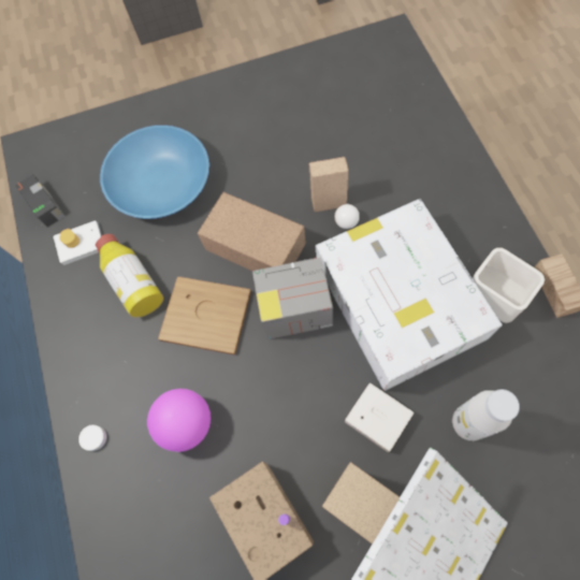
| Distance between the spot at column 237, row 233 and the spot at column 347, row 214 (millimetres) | 152 millimeters |
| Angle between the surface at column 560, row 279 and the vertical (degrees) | 90° |
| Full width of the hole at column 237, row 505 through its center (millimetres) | 9 millimeters |
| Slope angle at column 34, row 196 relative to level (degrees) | 0° |
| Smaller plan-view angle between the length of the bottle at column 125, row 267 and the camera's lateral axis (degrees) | 55° |
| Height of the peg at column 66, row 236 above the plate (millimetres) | 16 millimeters |
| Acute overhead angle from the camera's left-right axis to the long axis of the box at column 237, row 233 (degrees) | 27° |
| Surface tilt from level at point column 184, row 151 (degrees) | 41° |
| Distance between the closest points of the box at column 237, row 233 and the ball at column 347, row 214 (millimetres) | 51 millimeters |
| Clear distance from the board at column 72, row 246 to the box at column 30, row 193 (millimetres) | 26 millimeters |
